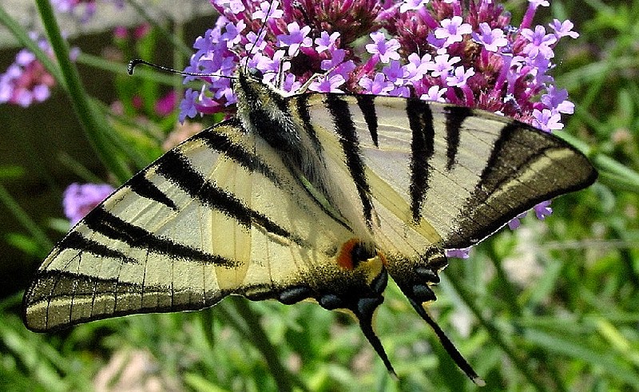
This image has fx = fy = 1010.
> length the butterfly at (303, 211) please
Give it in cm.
6.8 cm
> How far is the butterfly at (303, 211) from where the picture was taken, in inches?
5.0 in
